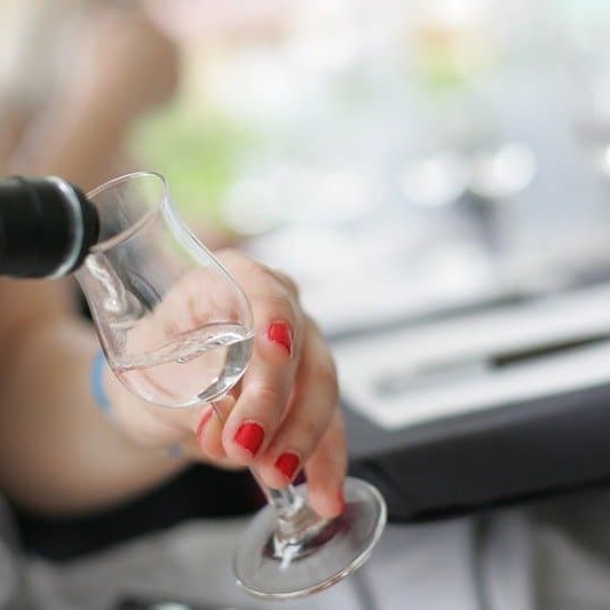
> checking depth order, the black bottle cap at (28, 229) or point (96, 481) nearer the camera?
The black bottle cap at (28, 229) is closer to the camera.
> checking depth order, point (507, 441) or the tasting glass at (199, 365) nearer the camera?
The tasting glass at (199, 365) is closer to the camera.
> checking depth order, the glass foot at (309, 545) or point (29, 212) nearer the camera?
Point (29, 212) is closer to the camera.
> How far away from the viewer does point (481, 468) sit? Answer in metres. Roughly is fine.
It's about 0.65 metres away.
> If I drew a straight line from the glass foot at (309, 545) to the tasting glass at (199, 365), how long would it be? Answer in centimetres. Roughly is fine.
Just about 10 centimetres.
